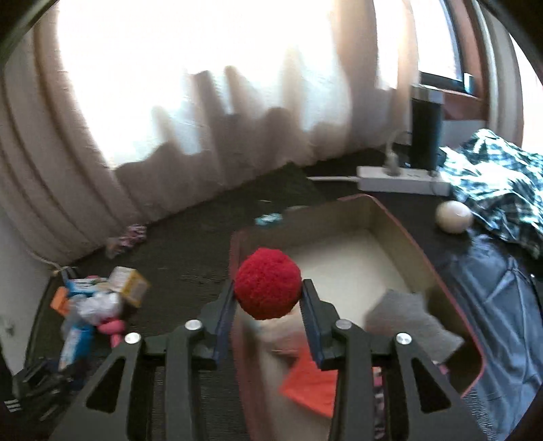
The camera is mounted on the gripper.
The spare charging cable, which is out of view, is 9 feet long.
how far away is the spot at (390, 217) from the camera in this shot
Use a full sentence.
The spot at (390, 217) has a depth from the camera of 19.9 cm.
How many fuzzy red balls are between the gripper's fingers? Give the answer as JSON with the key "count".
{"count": 1}
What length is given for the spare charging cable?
9 feet
In terms of distance from the camera, does pixel (181, 258) exceed pixel (199, 283)?
yes
What's the camera's distance to the red pompom at (268, 283)? Use a full sentence.
The red pompom at (268, 283) lies at roughly 9.8 cm from the camera.
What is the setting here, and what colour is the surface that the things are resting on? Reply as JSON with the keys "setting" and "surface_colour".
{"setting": "indoors, by a curtained window", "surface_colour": "black"}
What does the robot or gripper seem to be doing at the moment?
It seems to be holding a fuzzy red ball over an open box, either picking it up or putting it in.
how far away is pixel (444, 190) from the camera in this shot
Use a full sentence.
From where the picture was taken, pixel (444, 190) is about 26.9 cm away.
